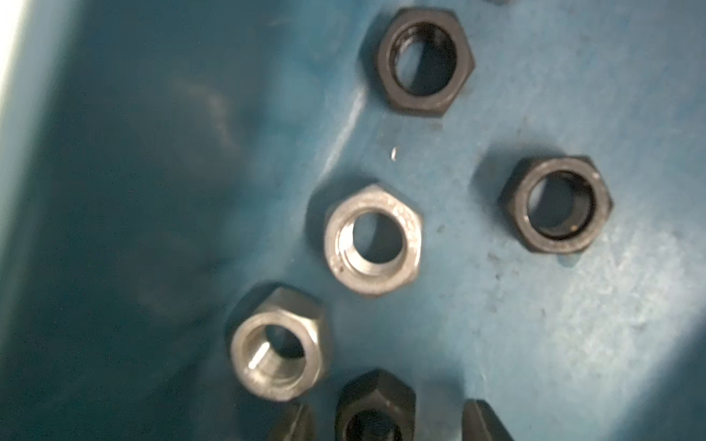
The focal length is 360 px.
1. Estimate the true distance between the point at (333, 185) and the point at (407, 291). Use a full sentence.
The real-world distance between the point at (333, 185) and the point at (407, 291) is approximately 3.2cm.
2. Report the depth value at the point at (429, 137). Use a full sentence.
Relative to the camera, the point at (429, 137) sits at a depth of 8.7cm.
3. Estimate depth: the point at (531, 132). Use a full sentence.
From the lens, the point at (531, 132) is about 8.4cm away.
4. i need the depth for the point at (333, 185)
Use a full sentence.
The range from the camera to the point at (333, 185) is 9.3cm.
